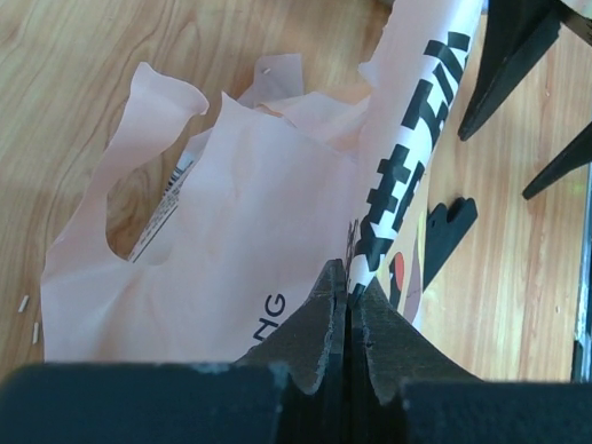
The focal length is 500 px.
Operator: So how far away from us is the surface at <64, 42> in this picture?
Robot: about 23.6 cm
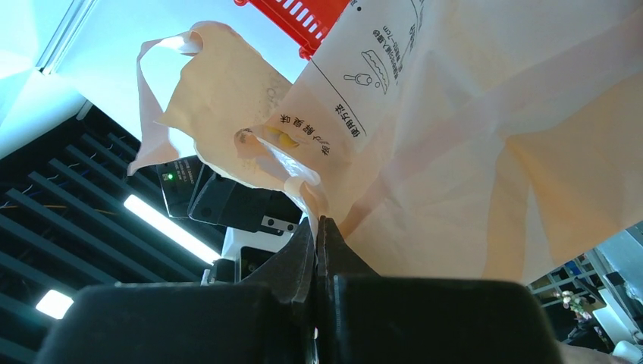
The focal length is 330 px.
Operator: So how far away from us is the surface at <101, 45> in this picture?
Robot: about 92.7 cm
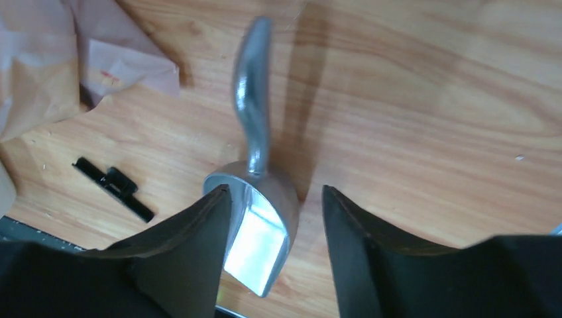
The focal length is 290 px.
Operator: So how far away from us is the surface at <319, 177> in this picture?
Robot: about 22.1 cm
